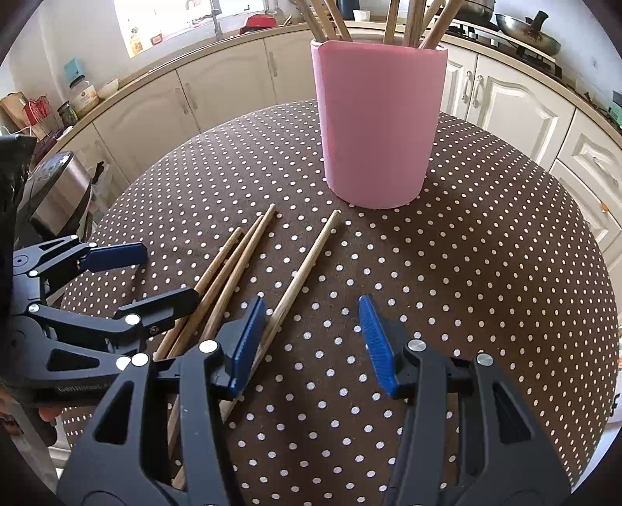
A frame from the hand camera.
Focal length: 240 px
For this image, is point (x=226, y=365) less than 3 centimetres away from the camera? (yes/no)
no
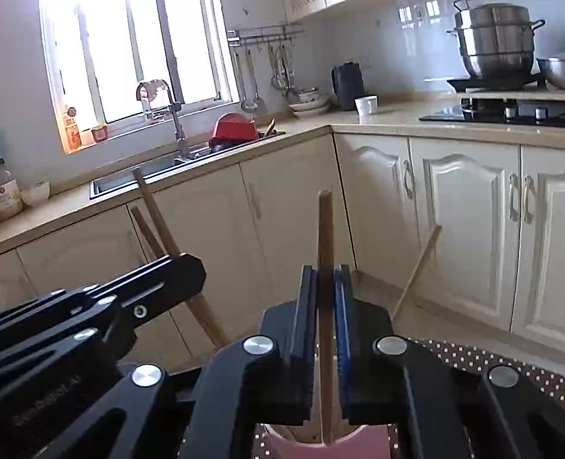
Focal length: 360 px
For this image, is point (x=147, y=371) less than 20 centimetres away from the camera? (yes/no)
yes
